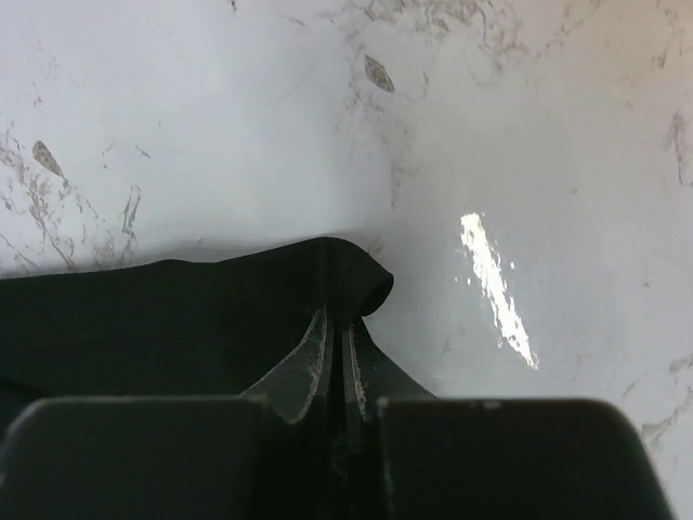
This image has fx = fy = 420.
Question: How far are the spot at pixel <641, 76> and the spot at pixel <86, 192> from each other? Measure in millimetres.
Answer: Just about 191 millimetres.

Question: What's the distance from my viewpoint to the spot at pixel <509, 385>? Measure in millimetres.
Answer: It's 148 millimetres away.

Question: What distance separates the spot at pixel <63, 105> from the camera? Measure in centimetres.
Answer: That's 15.4 centimetres.

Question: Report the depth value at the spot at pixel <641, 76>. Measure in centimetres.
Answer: It's 12.4 centimetres away.

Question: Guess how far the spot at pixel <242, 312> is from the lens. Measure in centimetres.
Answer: I'd say 15.4 centimetres.

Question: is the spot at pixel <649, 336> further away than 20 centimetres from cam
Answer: No.

